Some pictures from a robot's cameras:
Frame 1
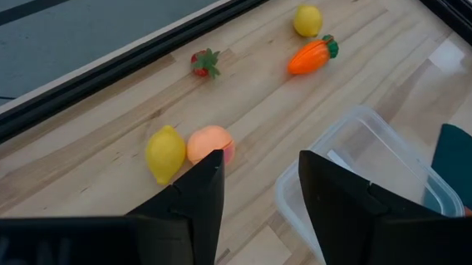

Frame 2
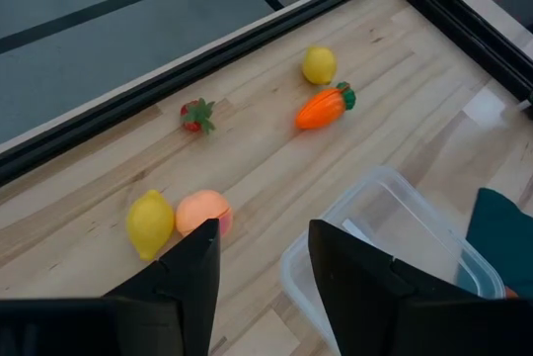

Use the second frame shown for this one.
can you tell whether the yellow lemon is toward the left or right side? left
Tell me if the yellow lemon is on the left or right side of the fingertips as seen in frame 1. left
